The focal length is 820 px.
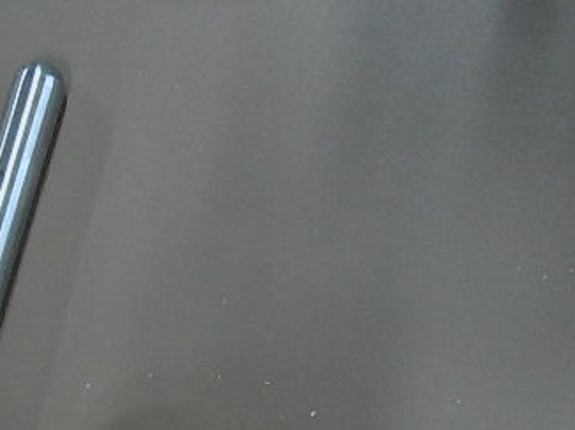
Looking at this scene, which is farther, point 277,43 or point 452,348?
point 277,43

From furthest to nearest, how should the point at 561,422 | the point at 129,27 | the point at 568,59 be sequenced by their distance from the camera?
the point at 129,27, the point at 568,59, the point at 561,422

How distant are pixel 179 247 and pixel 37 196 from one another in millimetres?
76

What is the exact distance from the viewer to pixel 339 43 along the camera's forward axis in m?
0.390

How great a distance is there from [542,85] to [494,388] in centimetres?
13.8

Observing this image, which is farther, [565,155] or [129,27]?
[129,27]

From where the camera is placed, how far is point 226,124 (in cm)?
39.0

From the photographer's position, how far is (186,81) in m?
0.395

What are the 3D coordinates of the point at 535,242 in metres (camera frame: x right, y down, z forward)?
(0.110, 0.012, 0.367)

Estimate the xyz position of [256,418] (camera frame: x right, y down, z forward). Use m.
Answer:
(-0.014, 0.093, 0.368)

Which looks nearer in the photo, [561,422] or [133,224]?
[561,422]

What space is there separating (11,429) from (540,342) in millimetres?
248

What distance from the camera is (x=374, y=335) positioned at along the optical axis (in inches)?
14.50

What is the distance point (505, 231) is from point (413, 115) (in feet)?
0.221

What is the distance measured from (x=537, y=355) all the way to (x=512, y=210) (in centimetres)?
6.5

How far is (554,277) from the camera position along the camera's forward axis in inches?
14.33

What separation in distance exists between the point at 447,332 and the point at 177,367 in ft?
0.408

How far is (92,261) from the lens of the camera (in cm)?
38.7

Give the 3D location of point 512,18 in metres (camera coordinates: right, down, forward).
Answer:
(0.102, -0.089, 0.383)

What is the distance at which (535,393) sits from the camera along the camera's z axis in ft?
1.173

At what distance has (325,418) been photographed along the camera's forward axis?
36.5 centimetres

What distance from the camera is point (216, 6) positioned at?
39.9 centimetres

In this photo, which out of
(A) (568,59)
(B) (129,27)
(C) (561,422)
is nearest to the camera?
(C) (561,422)
